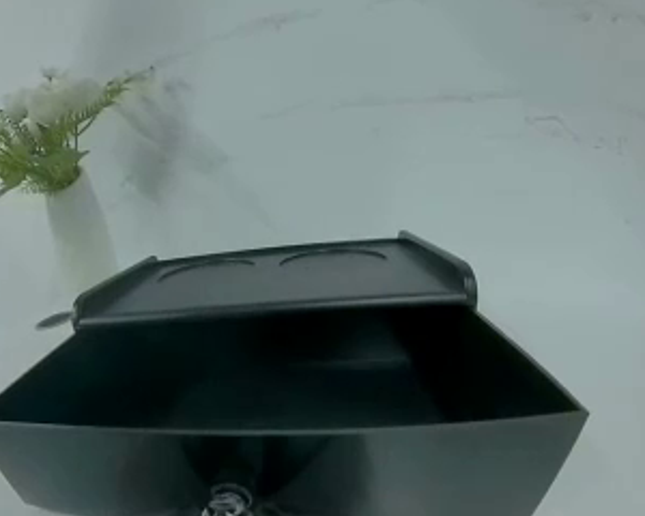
Which of these is closer to the viewer: the surface at (304, 188) or the surface at (31, 271)?
a: the surface at (304, 188)
b: the surface at (31, 271)
a: the surface at (304, 188)

What depth does the camera see the surface at (61, 155) at?
a: 20 inches
b: 10 inches
b: 10 inches

How far are the surface at (31, 271) and the surface at (26, 140) from each other?
a: 6 inches
b: 9 inches
c: 24 inches
d: 15 inches
d: 15 inches

which of the surface at (231, 110) and the surface at (26, 140) does the camera see from farther away
a: the surface at (231, 110)
b: the surface at (26, 140)
a: the surface at (231, 110)

If you measured from the camera, would the surface at (194, 252) or the surface at (446, 226) be closer?
a: the surface at (446, 226)
b: the surface at (194, 252)
a: the surface at (446, 226)

